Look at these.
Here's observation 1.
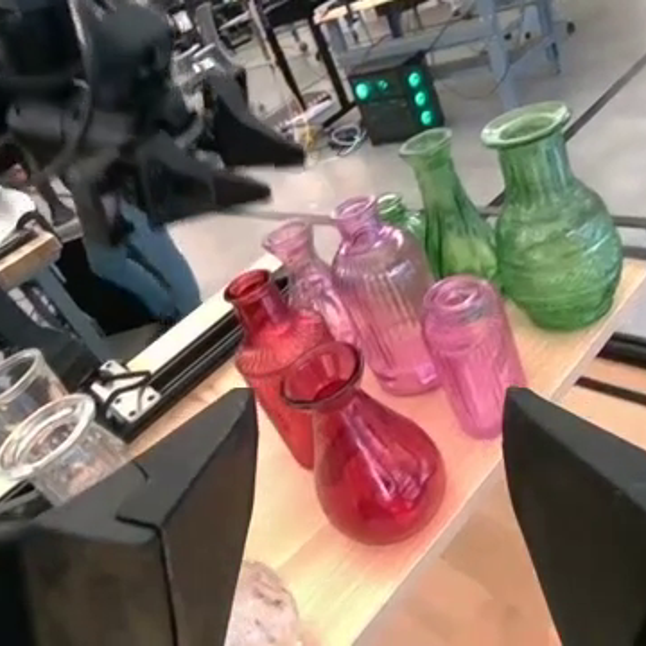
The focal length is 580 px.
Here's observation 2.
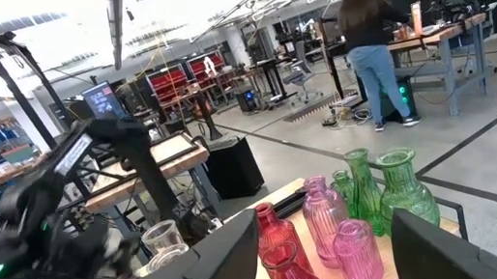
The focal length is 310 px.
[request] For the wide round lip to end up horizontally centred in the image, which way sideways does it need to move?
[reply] left
